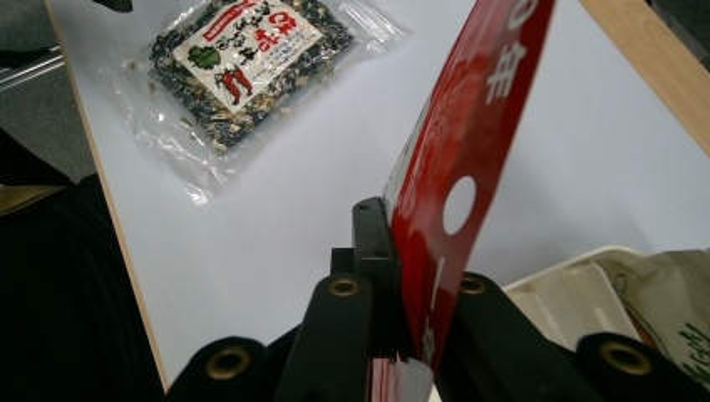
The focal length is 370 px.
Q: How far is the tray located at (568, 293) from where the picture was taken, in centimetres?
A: 27.1 centimetres
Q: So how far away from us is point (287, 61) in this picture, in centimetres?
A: 35.8 centimetres
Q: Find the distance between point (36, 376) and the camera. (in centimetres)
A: 30.5 centimetres
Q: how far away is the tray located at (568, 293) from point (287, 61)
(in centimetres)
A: 31.9 centimetres
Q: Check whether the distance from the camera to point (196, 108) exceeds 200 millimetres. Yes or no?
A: yes
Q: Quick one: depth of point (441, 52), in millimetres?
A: 363 millimetres
